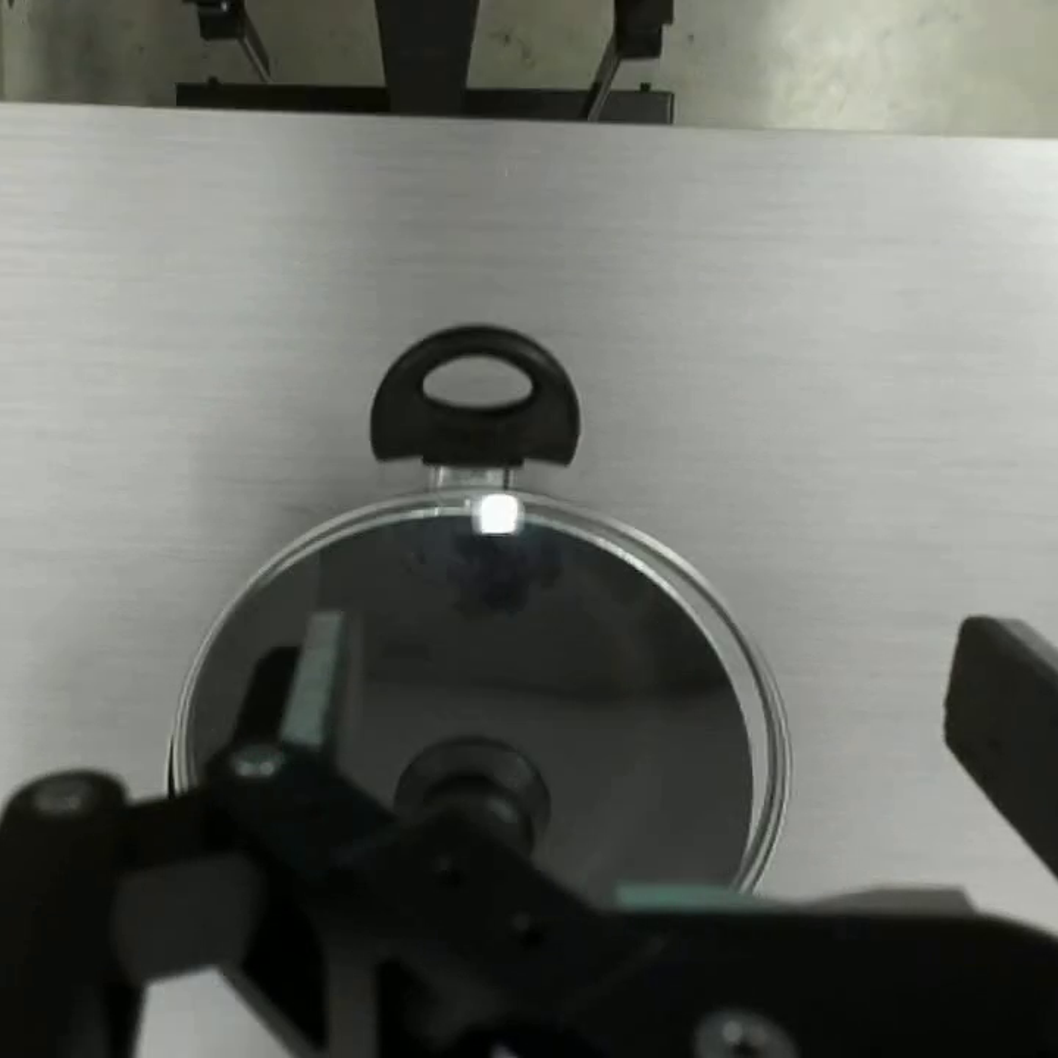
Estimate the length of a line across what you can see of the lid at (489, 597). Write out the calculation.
Real span ≈ 19.3 cm
Edge pixels: (292, 543), (767, 674)
Span in the image = sqrt((767 - 292)^2 + (674 - 543)^2) = 493 px
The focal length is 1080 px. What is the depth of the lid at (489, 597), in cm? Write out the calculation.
Distance = focal length * real span / span in the image = 1080 * 19.3 / 493 = 42.3 cm
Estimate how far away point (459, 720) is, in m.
0.449
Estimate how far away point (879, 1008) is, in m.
0.086
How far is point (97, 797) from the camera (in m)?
0.108
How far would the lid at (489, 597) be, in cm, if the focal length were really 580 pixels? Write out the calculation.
Distance = focal length * real span / span in the image = 580 * 19.3 / 493 = 22.7 cm
